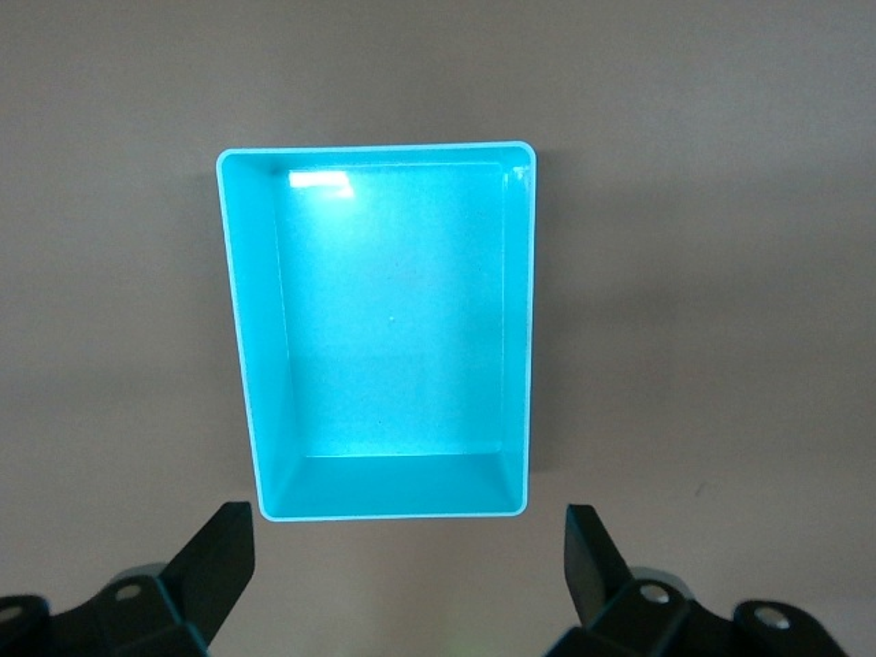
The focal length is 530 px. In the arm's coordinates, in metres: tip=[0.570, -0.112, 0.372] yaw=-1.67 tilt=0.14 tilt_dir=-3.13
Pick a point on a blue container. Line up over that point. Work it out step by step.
Blue container: at (381, 259)
Spot straight below the gripper: (425, 309)
Gap right in the image ~ -0.041 m
Gap up in the image ~ 0.052 m
Image right, in the arm's axes = (cos(yaw), sin(yaw)) = (cos(-1.67), sin(-1.67)) = (-0.099, -0.995)
Image up, in the arm's axes = (-sin(yaw), cos(yaw)) = (0.995, -0.099)
Move = gap right * image right + gap up * image up = -0.041 * (-0.099, -0.995) + 0.052 * (0.995, -0.099) = (0.056, 0.036) m
Goal = tip + move = (0.570, -0.112) + (0.056, 0.036) = (0.626, -0.076) m
Distance to move = sqrt(0.056**2 + 0.036**2) = 0.067 m
Lined up before moving (within 0.02 m)? 0.067 >= 0.02, so no
